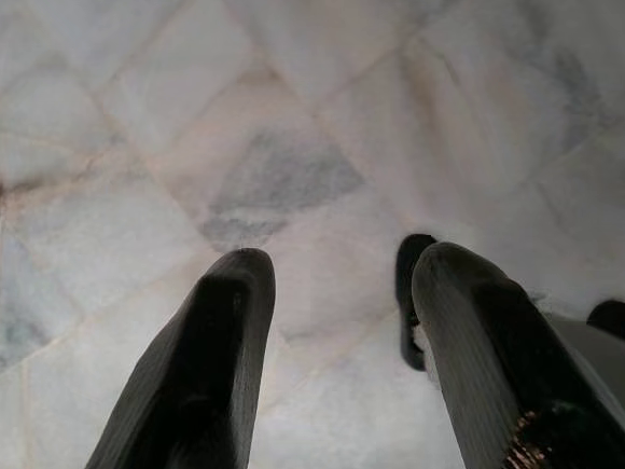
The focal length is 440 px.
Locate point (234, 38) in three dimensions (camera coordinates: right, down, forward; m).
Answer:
(-0.124, -0.312, 0.693)

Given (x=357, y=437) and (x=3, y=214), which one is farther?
(x=3, y=214)

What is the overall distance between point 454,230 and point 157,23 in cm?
57.6

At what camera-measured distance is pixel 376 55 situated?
672mm

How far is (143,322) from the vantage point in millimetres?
698

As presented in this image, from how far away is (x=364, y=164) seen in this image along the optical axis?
668 millimetres

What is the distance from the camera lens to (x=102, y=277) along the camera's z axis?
706mm

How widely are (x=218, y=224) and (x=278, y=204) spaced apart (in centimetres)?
10.1

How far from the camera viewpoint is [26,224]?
0.722 meters

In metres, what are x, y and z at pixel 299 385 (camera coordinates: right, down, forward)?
(-0.020, 0.230, 0.669)

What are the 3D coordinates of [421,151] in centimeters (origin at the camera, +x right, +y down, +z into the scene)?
(16.5, -12.5, 66.0)

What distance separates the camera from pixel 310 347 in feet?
2.192

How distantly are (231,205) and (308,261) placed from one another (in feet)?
0.492

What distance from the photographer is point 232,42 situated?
2.275 ft

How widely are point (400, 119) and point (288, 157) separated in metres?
0.181

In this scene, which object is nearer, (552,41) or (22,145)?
(552,41)

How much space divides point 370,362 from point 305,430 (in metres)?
0.144

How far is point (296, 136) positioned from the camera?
0.679 meters

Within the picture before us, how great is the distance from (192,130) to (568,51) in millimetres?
587

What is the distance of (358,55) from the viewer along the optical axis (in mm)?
674
